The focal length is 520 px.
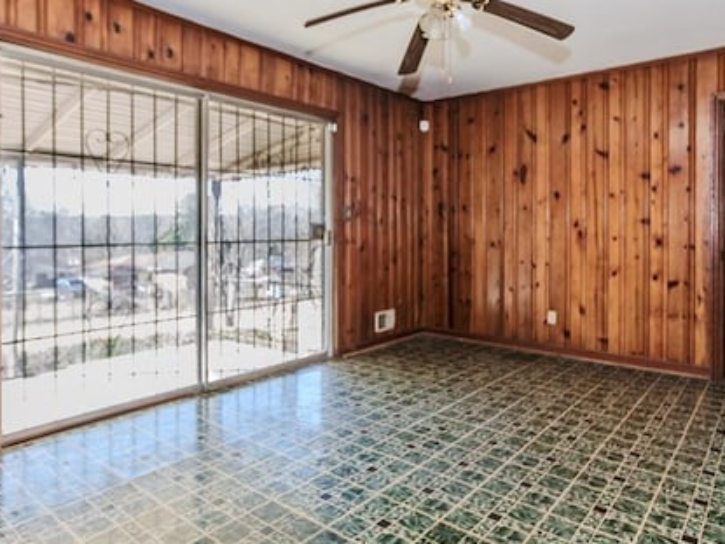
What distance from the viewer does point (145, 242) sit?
366cm

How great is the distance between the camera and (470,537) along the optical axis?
6.72 feet

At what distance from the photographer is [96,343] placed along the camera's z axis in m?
3.58

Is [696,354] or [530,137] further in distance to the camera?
[530,137]

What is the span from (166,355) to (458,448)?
220 centimetres

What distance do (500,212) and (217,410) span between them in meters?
3.40

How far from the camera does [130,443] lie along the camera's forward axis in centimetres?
302

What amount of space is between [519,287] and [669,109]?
2069 millimetres

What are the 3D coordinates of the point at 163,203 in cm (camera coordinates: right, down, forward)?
(-140, -48, 372)

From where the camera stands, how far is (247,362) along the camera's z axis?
14.3ft

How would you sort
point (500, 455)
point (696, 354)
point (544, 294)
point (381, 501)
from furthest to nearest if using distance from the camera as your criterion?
point (544, 294), point (696, 354), point (500, 455), point (381, 501)

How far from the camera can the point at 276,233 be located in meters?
4.51

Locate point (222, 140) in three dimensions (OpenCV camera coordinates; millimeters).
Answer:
(-1058, -999, 3992)

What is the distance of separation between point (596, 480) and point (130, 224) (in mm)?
3182

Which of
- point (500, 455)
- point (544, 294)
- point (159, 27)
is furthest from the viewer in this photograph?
point (544, 294)

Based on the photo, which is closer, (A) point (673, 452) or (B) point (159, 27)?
(A) point (673, 452)

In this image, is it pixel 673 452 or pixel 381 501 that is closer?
pixel 381 501

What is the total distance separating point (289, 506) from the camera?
2.31 meters

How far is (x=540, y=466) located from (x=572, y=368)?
6.89 feet

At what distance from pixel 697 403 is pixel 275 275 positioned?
11.0 ft

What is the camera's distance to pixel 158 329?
380 centimetres

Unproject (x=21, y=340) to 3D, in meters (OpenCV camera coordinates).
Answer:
(-2.03, 0.40, 3.20)

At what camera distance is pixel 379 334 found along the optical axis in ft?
17.8
